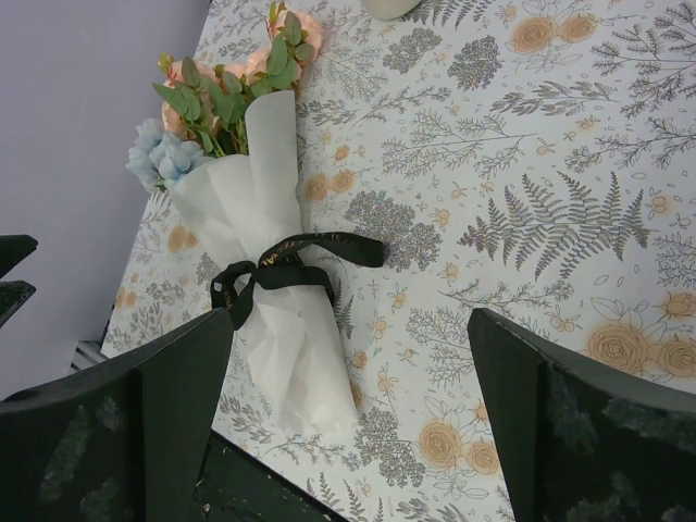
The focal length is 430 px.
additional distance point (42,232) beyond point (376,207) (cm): 21
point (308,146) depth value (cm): 56
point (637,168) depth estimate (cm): 35
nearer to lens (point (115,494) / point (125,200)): point (115,494)
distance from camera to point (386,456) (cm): 42
